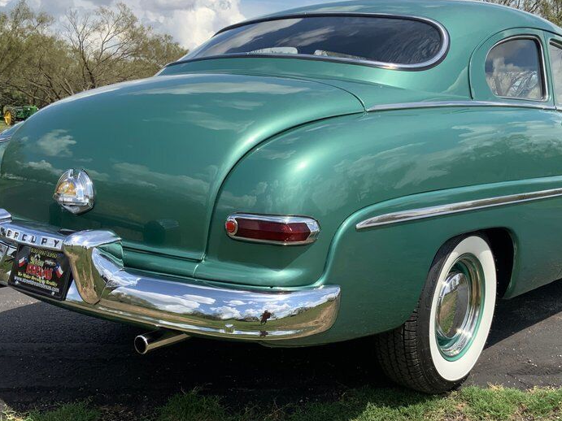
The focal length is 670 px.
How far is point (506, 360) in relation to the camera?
11.5ft

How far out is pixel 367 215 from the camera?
2371 mm

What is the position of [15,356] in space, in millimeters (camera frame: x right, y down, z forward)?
(-1374, 758, 3584)

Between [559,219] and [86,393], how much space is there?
2.47 metres

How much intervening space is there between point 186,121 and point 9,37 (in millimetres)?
32705

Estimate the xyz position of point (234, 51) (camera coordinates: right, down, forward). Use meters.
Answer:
(-0.25, -0.86, 3.67)

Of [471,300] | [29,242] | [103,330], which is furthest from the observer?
[103,330]

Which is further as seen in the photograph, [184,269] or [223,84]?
[223,84]

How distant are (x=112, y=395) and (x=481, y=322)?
1748 mm

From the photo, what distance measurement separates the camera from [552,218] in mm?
3351

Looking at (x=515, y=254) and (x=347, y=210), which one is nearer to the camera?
(x=347, y=210)

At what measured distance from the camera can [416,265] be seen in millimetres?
2586

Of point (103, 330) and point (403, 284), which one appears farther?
point (103, 330)

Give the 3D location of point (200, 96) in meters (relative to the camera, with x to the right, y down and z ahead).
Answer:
(-0.31, -0.45, 2.69)

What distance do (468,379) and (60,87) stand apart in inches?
1565

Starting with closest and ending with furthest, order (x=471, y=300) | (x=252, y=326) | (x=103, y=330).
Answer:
(x=252, y=326)
(x=471, y=300)
(x=103, y=330)

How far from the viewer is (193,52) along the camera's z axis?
400 cm

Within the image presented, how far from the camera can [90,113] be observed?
111 inches

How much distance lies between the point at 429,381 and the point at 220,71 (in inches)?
70.2

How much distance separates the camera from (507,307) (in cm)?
445

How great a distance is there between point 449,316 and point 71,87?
39263 millimetres

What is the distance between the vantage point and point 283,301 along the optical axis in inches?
86.5

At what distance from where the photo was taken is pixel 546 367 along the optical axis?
3.41 meters
